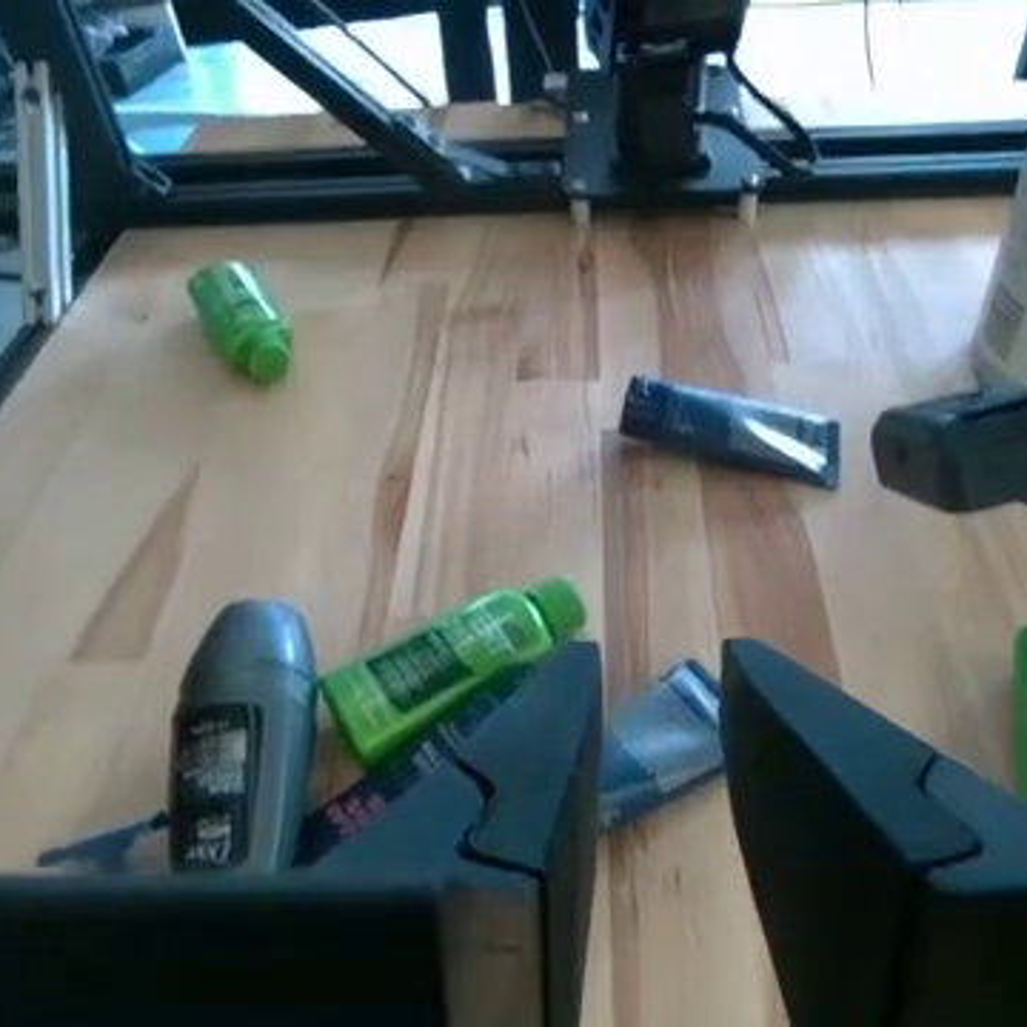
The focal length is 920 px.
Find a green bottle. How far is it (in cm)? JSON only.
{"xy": [392, 694], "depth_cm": 31.7}
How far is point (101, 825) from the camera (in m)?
0.310
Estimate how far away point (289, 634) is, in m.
0.321
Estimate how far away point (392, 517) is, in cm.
41.0
